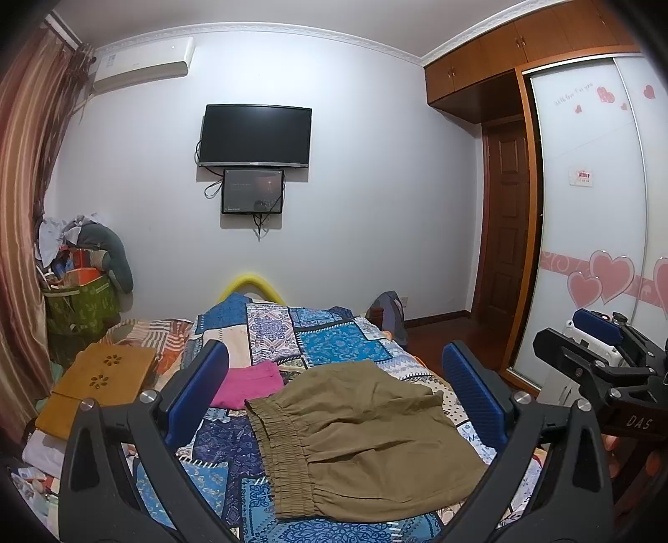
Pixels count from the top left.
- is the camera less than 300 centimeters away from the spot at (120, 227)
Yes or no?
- Yes
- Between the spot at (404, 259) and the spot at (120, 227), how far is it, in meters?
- 2.254 meters
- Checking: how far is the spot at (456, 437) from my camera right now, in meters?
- 0.387 meters
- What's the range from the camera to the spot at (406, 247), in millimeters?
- 2094 millimeters
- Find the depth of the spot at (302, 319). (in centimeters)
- 98.3 centimeters
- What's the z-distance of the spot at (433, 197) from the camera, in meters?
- 2.096 meters
